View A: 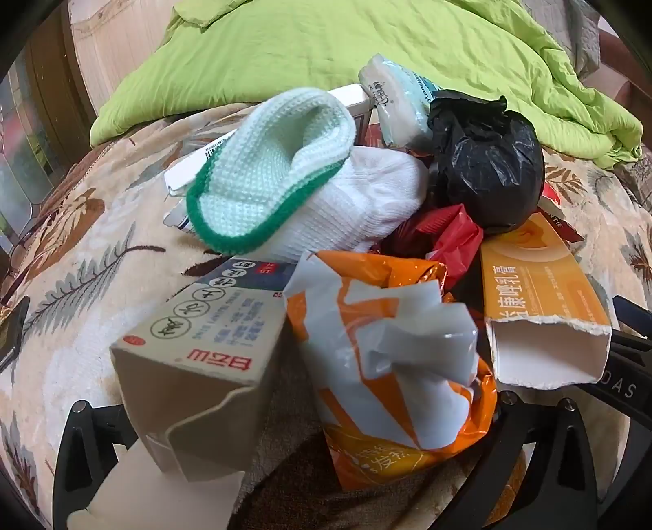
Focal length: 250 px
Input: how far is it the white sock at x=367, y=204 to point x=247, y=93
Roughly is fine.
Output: 32 centimeters
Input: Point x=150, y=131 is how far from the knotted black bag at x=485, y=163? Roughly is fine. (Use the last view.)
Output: 46 centimeters
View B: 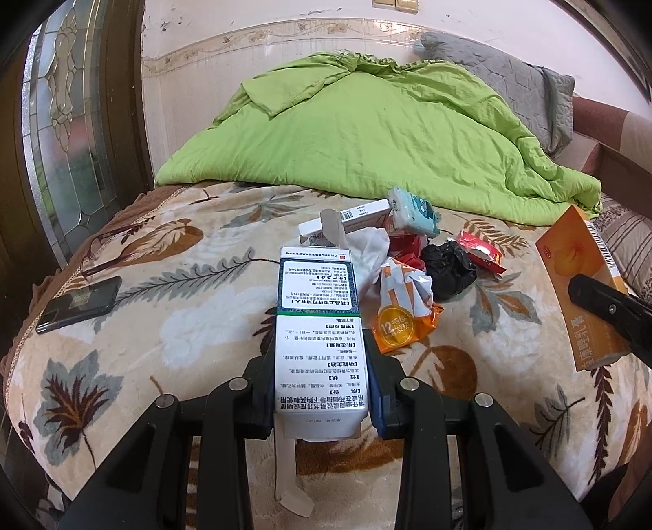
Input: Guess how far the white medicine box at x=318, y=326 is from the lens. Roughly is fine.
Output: 10 centimeters
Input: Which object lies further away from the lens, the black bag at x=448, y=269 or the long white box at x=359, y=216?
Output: the long white box
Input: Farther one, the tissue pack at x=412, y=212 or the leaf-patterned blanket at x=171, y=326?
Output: the tissue pack
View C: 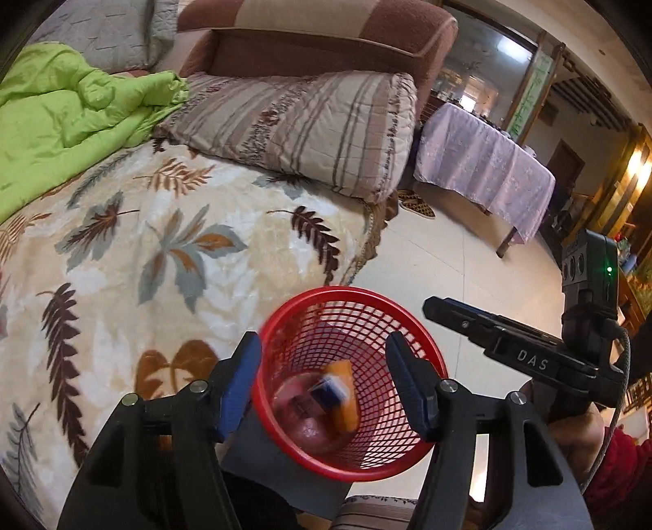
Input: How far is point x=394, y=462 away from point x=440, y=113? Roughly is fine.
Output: 172 centimeters
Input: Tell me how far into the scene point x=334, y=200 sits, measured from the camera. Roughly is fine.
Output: 43 centimeters
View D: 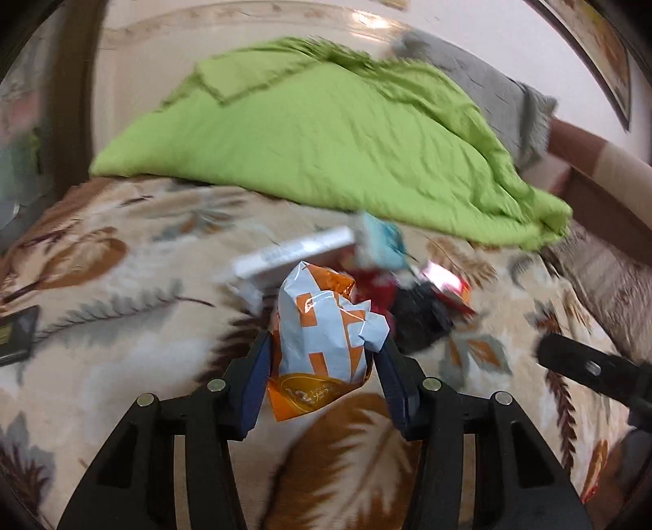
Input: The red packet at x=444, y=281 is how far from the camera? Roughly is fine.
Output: 29 centimeters
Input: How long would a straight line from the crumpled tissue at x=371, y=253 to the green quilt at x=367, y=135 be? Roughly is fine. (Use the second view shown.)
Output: 39 centimeters
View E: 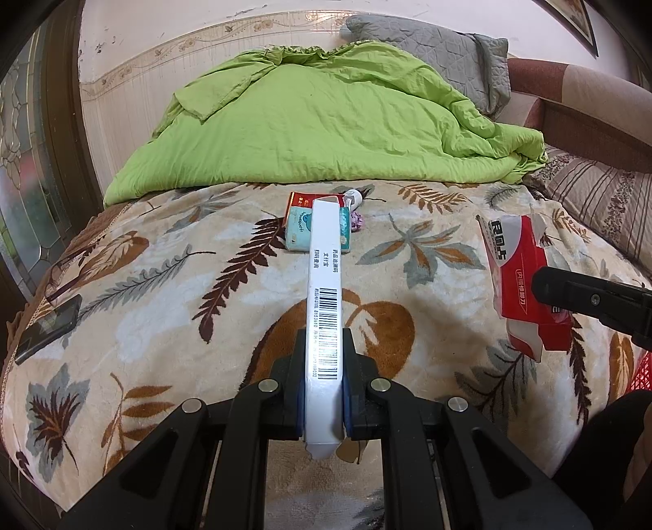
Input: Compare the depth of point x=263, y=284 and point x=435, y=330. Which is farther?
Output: point x=263, y=284
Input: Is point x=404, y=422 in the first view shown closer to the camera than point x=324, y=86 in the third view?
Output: yes
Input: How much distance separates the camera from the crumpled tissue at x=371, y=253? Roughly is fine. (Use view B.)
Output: 24 centimeters
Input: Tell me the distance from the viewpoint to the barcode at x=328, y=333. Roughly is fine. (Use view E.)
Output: 9 centimeters
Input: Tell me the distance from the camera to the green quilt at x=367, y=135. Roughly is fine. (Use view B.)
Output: 50 centimeters
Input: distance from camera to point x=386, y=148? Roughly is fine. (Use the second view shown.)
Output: 51 centimeters
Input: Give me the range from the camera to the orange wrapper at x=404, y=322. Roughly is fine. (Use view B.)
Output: 19 centimeters
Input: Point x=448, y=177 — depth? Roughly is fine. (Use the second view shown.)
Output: 50 centimeters
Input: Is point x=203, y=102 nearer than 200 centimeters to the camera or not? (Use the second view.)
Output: yes
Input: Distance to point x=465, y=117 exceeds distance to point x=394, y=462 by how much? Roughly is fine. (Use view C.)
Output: 100 centimeters
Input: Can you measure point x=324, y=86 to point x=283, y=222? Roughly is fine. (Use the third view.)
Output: 36 centimeters
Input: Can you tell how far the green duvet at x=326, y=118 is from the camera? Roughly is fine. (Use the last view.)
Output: 53 centimeters
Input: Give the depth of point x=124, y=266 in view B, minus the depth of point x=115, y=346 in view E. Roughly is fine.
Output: 11 centimeters
